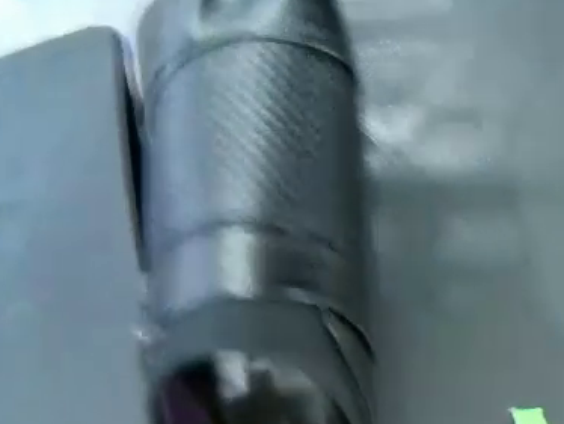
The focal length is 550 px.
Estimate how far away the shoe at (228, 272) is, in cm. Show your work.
Actual size ≈ 6.7 cm
Endpoints: (146, 278), (364, 264)
Size in pixels = √((364 - 146)² + (278 - 264)²) = 218 px
Distance from the camera = focal length · actual size / size in pixels = 550 · 6.7 / 218 = 16.9 cm
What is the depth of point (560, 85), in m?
0.207
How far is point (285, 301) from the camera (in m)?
0.143
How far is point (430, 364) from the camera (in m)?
0.239
